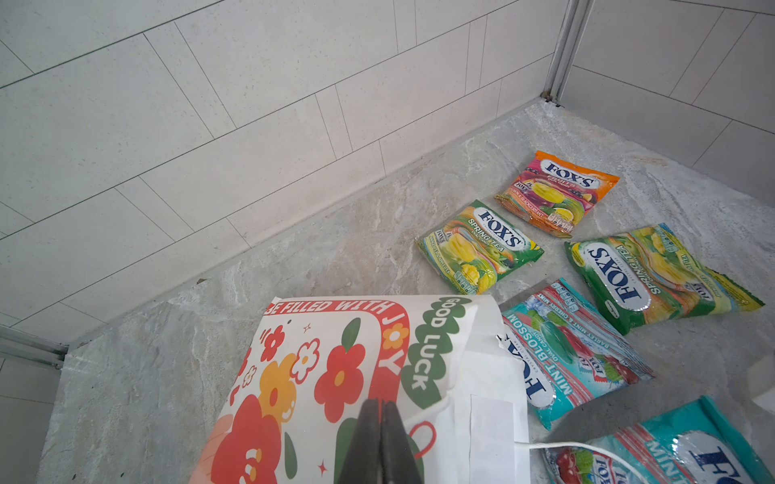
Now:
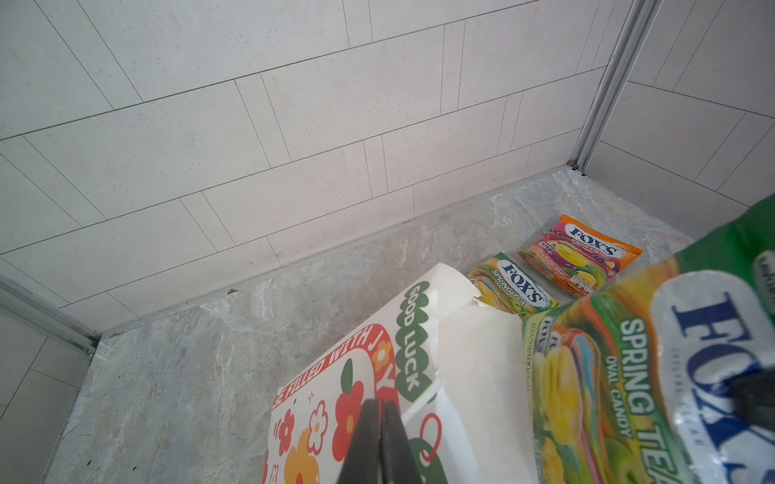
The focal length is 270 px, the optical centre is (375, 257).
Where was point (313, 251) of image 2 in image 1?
[282, 226]
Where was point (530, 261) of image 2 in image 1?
[506, 204]
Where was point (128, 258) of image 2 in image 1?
[74, 262]
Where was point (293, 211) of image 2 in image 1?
[251, 186]
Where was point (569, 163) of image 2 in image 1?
[543, 95]
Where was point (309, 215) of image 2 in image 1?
[270, 187]
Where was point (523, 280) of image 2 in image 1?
[500, 225]
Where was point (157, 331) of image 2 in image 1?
[126, 334]
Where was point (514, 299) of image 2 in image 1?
[492, 246]
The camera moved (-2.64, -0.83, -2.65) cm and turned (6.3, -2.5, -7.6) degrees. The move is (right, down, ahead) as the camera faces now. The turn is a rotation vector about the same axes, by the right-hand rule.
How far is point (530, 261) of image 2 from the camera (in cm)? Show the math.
In image 1: (506, 204)
Lens distortion: small
With the camera's turn undone = (506, 204) rotated by (-6.3, 2.5, 7.6) degrees = (523, 252)
Shift in y = 252 - 261 = -9 px, too small to triangulate
Depth by eye ≈ 48.6 cm
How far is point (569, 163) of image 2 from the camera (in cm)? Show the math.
In image 1: (543, 95)
Lens distortion: small, but non-square pixels can throw off triangulation
Depth by eye ≈ 71.6 cm
